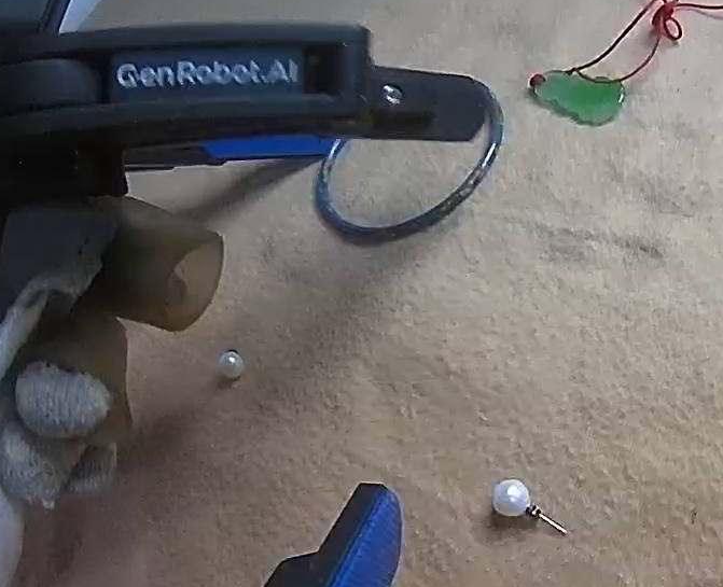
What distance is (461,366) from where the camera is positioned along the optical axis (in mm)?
175

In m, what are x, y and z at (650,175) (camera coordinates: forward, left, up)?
(0.174, -0.081, 0.035)

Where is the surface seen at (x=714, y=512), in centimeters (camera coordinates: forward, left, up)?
(12.4, -7.5, -4.9)

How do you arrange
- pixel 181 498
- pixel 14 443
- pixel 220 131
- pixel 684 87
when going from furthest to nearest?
pixel 181 498 > pixel 684 87 > pixel 14 443 > pixel 220 131

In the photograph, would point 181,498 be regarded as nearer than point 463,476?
No

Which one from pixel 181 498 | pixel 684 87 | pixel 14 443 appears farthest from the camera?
pixel 181 498

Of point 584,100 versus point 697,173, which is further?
point 584,100

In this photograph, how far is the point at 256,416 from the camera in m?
0.204

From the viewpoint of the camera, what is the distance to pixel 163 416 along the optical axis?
22.7cm

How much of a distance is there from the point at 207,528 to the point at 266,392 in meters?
0.047

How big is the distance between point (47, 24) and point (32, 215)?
4.0cm

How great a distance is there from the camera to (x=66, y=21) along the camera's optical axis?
508 millimetres

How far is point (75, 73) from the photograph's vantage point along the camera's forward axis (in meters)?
0.114

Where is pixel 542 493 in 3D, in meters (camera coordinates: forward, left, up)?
(0.147, -0.041, -0.047)

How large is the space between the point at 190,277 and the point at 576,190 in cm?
11.1

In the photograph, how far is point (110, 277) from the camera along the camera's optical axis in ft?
0.516

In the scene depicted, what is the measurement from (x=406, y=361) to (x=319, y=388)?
2.9 cm

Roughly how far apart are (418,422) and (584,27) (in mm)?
153

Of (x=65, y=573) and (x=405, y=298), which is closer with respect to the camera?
(x=405, y=298)

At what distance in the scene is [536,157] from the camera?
19.8cm

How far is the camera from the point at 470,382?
0.560ft

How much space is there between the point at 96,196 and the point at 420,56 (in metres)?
0.151

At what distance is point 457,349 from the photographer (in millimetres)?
178
